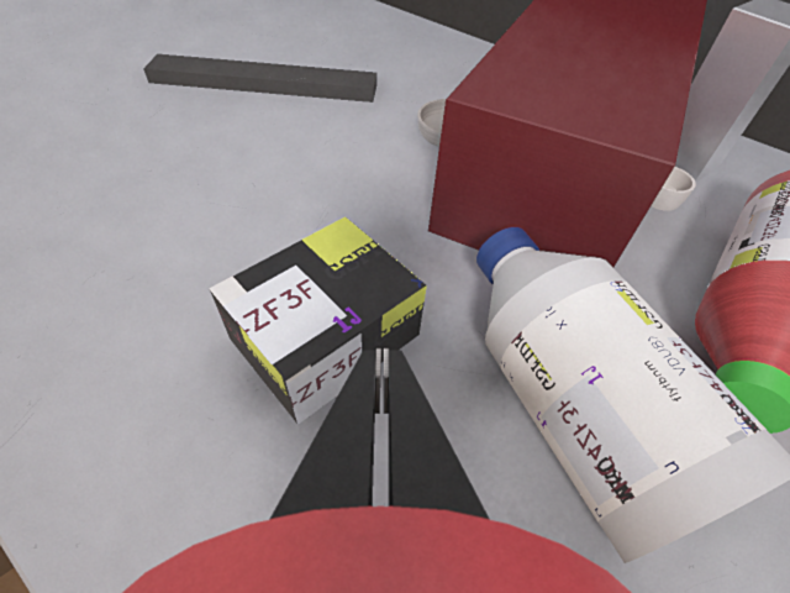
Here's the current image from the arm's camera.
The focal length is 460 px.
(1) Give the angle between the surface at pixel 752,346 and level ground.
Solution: approx. 49 deg
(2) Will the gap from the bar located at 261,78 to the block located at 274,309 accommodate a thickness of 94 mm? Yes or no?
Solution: yes
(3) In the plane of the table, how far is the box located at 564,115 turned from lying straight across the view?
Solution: approx. 63 deg
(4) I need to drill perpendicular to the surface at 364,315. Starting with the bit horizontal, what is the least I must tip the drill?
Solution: approx. 90 deg
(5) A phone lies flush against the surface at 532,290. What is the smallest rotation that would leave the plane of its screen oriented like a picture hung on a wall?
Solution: approx. 53 deg
